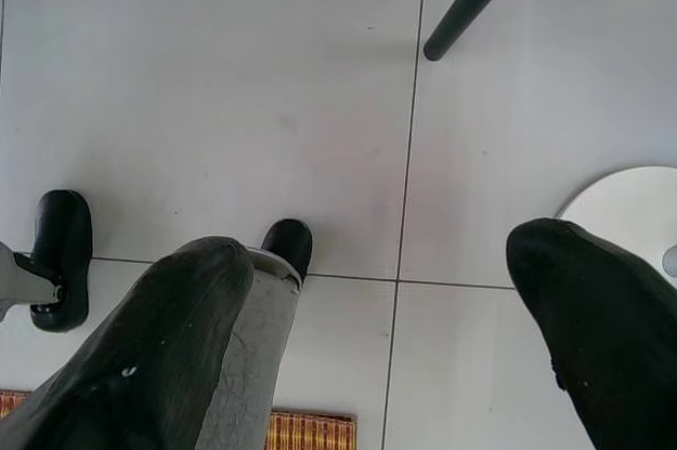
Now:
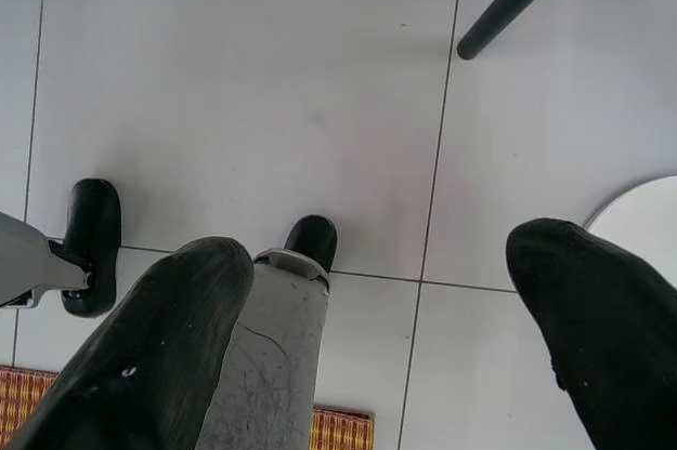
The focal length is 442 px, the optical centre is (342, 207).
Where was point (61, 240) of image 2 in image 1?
[28, 254]
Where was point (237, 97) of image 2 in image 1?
[207, 104]
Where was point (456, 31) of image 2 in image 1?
[422, 33]
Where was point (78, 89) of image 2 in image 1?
[43, 99]
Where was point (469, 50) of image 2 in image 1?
[435, 51]
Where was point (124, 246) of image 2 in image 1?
[95, 257]
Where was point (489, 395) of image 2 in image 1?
[469, 391]
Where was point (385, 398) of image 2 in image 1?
[366, 399]
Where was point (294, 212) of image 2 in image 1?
[268, 216]
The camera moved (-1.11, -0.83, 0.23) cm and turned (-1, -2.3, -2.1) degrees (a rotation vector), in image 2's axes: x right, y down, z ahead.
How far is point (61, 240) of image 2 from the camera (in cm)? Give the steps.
Match in image 1: (28, 254)
Lens distortion: small
Corrected for the turn = (28, 254) rotated by (1, 2.3, 2.1) degrees = (53, 234)
Parallax in x = 53 - 61 = -8 px, too small to triangulate
Depth by eye ≈ 63.3 cm
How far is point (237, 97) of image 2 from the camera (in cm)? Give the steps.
Match in image 1: (207, 104)
Lens distortion: small
Corrected for the turn = (207, 104) rotated by (1, 2.3, 2.1) degrees = (230, 93)
Parallax in x = 230 - 237 = -7 px, too small to triangulate
Depth by eye ≈ 62.4 cm
